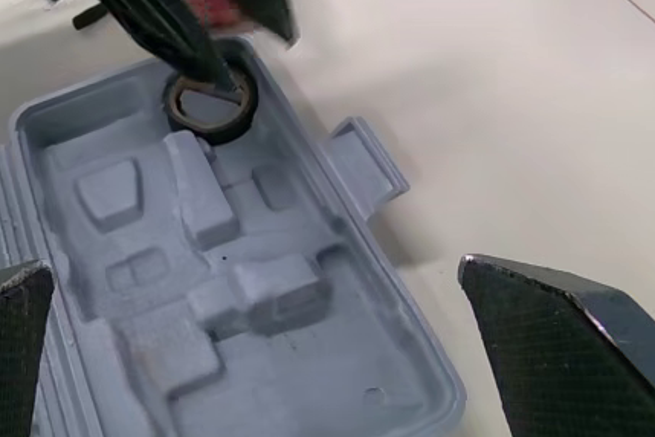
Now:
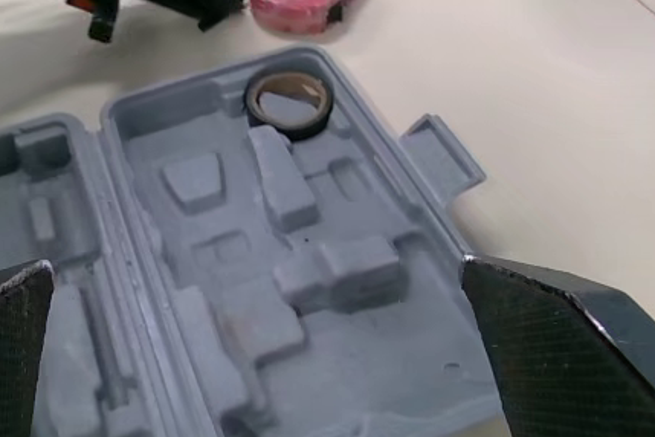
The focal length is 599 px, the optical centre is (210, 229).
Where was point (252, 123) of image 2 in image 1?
[172, 126]
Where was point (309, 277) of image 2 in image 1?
[223, 301]
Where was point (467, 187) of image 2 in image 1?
[389, 197]
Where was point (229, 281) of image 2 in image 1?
[144, 305]
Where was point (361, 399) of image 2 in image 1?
[276, 432]
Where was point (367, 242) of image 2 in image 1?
[283, 261]
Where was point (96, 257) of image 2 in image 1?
hidden
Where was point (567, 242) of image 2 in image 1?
[500, 246]
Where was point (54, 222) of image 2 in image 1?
out of view
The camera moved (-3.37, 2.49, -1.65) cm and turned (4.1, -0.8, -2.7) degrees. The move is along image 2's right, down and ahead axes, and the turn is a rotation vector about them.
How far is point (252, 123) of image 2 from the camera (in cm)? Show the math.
In image 1: (172, 126)
Lens distortion: small
Corrected for the turn = (172, 126) rotated by (-4.1, 0.8, 2.7) degrees = (185, 168)
Shift in x = 185 - 252 = -67 px
Pixels from centre = 185 - 210 = -25 px
Depth = (focal length × move right - pixels from centre × move ahead) / shift = (599 × (-3.37) - (-25) × (-1.65)) / (-67) = (-2018.63 - 41.25) / (-67) = -2059.88 / (-67) = 30.7 cm
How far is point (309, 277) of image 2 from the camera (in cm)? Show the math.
In image 1: (223, 301)
Lens distortion: small
Corrected for the turn = (223, 301) rotated by (-4.1, 0.8, 2.7) degrees = (227, 346)
Shift in x = 227 - 309 = -82 px
Pixels from centre = 227 - 210 = 17 px
Depth = (focal length × move right - pixels from centre × move ahead) / shift = (599 × (-3.37) - 17 × (-1.65)) / (-82) = (-2018.63 - (-28.05)) / (-82) = -1990.58 / (-82) = 24.3 cm
